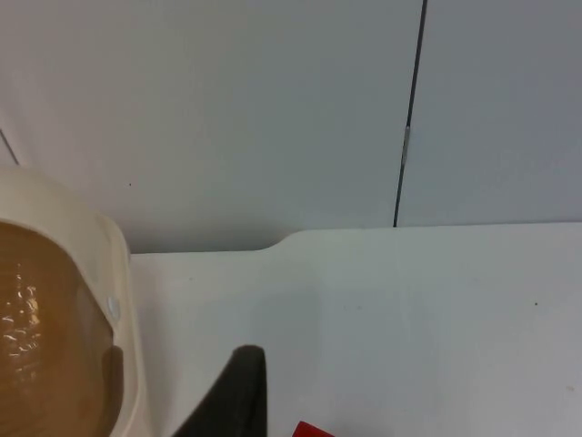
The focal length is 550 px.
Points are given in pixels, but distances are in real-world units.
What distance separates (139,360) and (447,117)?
0.349 m

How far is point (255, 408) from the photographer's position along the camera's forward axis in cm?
9.2

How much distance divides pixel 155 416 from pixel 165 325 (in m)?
0.097

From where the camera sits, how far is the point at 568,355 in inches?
20.42

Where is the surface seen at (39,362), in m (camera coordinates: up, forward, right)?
(-0.077, 0.335, -0.150)

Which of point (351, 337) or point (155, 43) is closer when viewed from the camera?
point (155, 43)

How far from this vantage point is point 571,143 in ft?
1.796

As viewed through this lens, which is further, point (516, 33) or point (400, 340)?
point (400, 340)

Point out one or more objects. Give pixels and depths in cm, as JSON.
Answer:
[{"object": "grey wall", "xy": [227, 109], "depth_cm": 52.1}]

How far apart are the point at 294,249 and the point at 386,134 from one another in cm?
17.0

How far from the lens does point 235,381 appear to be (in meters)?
0.098

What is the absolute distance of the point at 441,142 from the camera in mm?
548

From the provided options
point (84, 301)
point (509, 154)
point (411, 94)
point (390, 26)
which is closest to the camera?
point (84, 301)

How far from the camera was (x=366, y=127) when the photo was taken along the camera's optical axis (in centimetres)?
53.4

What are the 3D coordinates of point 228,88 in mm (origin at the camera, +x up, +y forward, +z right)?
(132, 503, -55)

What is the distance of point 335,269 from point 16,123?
0.350 metres

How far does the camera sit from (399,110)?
1.702ft

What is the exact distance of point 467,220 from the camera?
0.633 meters
